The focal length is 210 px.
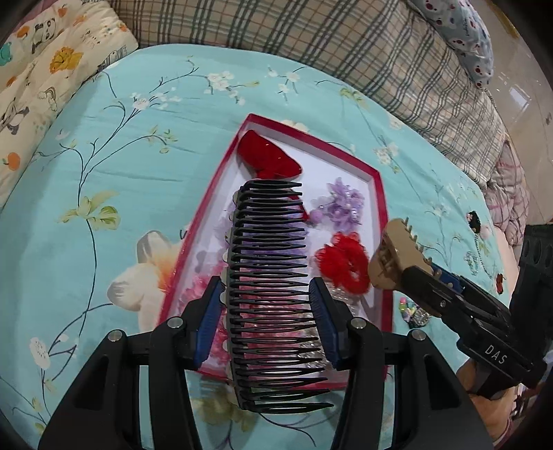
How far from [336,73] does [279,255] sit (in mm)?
440

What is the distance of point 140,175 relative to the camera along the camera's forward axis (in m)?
0.195

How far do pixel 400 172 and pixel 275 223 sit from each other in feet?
1.184

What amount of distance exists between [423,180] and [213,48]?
0.508 metres

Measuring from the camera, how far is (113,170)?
0.609 ft

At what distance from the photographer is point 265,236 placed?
0.123 meters

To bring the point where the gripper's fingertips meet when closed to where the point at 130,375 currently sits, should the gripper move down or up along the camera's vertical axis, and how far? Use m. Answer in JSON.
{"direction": "down", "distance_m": 0.020}

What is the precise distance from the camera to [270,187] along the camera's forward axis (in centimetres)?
13.2

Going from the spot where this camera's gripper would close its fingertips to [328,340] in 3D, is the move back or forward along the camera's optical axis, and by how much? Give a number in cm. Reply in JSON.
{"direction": "back", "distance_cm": 5.4}

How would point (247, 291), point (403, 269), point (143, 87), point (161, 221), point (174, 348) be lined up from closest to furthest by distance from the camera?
point (174, 348) → point (247, 291) → point (403, 269) → point (161, 221) → point (143, 87)

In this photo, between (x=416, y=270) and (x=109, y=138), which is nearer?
(x=416, y=270)

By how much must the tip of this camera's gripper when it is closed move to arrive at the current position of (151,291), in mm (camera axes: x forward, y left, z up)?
(24, 95, -18)

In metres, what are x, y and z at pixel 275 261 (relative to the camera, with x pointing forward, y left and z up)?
(0.120, -0.005, -0.019)

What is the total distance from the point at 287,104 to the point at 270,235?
0.268 meters

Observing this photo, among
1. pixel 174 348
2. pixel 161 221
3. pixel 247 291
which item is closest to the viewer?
pixel 174 348

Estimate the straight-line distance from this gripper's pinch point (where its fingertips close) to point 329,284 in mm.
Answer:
95

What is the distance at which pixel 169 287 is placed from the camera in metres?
0.139

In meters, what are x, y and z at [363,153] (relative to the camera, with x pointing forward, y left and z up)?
(0.330, -0.167, 0.129)

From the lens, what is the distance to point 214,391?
0.424ft

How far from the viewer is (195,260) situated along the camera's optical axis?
0.178 metres

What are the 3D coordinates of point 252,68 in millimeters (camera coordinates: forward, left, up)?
(299, 25, 279)

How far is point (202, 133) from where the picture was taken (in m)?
0.243

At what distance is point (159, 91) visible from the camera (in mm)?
238

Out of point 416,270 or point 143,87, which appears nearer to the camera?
point 416,270

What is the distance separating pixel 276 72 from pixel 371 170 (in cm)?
23.9

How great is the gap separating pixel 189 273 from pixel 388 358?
0.157 m

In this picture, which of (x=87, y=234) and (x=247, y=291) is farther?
(x=87, y=234)
